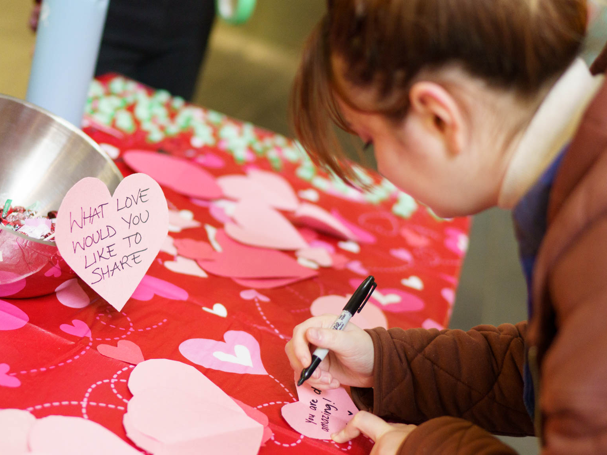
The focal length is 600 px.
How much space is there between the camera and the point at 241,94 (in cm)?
398

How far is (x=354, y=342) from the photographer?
29.4 inches

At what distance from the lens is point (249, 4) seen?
4.16ft

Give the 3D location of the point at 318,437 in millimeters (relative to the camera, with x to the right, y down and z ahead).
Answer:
(17, 238, 678)

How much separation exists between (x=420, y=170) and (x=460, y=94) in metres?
0.11

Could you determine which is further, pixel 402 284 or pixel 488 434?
pixel 402 284

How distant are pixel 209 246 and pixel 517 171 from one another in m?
0.57

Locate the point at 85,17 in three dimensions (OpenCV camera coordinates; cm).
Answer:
(-39, -37, 108)

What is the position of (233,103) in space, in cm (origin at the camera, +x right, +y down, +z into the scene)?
(-44, -78, 379)

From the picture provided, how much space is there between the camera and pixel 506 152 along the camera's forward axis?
0.65 metres

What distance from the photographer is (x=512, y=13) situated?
1.89 feet

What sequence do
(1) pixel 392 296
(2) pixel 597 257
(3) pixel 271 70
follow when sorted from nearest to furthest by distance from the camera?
(2) pixel 597 257
(1) pixel 392 296
(3) pixel 271 70

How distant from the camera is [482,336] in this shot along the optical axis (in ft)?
2.68

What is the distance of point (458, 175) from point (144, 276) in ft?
1.57

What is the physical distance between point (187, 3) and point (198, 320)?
1.48 meters

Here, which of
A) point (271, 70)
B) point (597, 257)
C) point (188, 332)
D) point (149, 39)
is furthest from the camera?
point (271, 70)

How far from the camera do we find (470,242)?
4.84 ft

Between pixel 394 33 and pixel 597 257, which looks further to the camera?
pixel 394 33

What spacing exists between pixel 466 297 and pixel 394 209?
356 millimetres

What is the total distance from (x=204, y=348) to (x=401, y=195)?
3.01 feet

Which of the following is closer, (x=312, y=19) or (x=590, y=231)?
(x=590, y=231)

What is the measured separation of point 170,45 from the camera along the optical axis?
80.8 inches

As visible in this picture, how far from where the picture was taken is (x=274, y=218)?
122 cm
